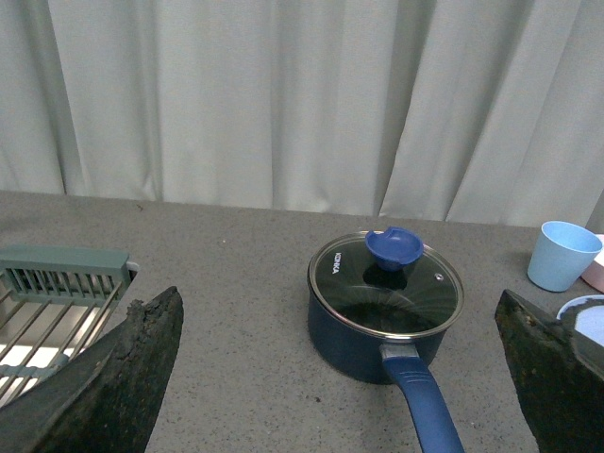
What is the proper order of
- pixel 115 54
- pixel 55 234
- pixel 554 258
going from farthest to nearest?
pixel 55 234 → pixel 115 54 → pixel 554 258

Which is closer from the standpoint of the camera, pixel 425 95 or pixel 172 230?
pixel 425 95

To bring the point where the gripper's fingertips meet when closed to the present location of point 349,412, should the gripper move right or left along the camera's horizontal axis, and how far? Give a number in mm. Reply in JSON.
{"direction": "right", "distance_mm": 38}

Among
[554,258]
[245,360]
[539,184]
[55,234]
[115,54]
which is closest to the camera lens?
[245,360]

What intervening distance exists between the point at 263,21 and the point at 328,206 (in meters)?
0.321

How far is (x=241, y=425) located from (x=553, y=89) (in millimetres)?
640

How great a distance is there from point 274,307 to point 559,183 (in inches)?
21.59

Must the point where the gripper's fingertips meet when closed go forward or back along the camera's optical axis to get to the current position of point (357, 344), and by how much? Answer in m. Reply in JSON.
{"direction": "forward", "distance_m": 0.268}

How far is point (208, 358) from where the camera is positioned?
42.3 cm

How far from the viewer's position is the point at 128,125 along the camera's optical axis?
0.632 metres

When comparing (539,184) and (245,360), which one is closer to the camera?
(245,360)

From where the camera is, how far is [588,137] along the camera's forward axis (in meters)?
0.606

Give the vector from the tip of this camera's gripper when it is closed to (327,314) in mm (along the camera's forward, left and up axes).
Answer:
(277, -15, -64)

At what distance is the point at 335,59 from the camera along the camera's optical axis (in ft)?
1.840

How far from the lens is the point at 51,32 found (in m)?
0.575

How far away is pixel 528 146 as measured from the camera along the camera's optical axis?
1.992 ft

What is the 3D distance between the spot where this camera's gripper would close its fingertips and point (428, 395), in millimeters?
239

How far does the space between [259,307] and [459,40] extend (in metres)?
0.464

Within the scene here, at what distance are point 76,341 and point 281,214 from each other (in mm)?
373

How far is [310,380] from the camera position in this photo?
406 mm

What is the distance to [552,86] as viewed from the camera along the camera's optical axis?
0.572 metres

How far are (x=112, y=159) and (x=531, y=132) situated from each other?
0.705 m

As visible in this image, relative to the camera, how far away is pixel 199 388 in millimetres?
391

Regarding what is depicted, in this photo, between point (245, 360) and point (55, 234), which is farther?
point (55, 234)

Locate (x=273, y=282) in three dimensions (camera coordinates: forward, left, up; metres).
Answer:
(0.536, 0.040, -0.071)

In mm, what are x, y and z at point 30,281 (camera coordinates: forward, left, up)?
(575, 418, -76)

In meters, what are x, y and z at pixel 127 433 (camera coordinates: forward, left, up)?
(0.075, 0.035, -0.040)
